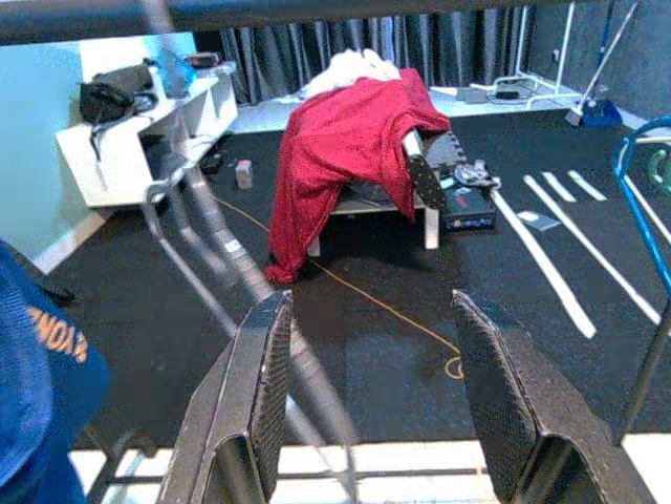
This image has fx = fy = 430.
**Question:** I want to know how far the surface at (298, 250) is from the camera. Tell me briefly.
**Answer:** Looking through the camera, the surface at (298, 250) is about 138.1 centimetres away.

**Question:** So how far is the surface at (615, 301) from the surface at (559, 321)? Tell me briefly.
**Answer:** Taking depth into account, the surface at (615, 301) and the surface at (559, 321) are 20.0 centimetres apart.

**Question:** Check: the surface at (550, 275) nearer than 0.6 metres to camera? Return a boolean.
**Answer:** false

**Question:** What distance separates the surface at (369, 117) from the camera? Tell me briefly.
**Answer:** Seen from the camera, the surface at (369, 117) lies at a depth of 136.8 centimetres.

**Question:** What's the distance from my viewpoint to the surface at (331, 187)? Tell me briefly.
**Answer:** The estimated depth of the surface at (331, 187) from the camera is 125.7 centimetres.

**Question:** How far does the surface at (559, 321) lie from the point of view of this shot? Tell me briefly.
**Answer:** The camera is separated from the surface at (559, 321) by 118.5 centimetres.

